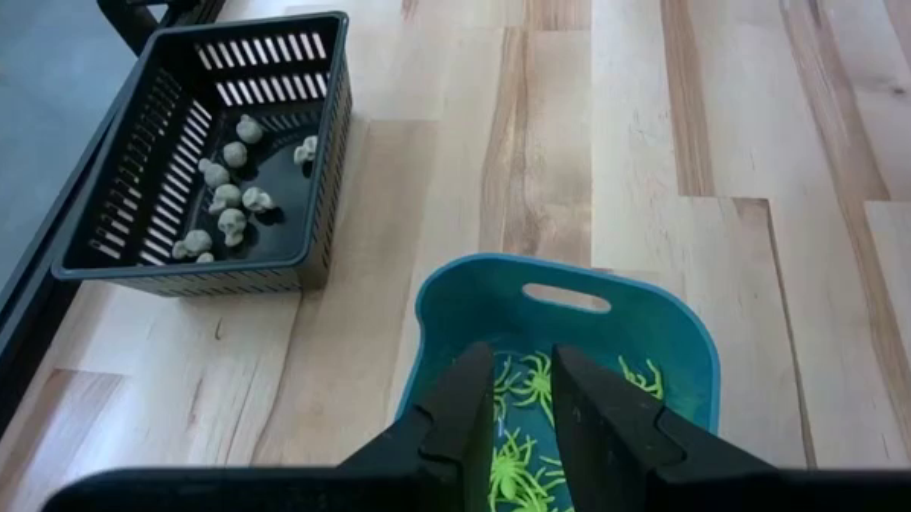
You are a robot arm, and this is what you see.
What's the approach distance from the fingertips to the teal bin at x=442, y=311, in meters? 0.078 m or so.
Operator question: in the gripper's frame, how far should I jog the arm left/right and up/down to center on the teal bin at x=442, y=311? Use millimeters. You'd move 24 mm to the left and 21 mm down.
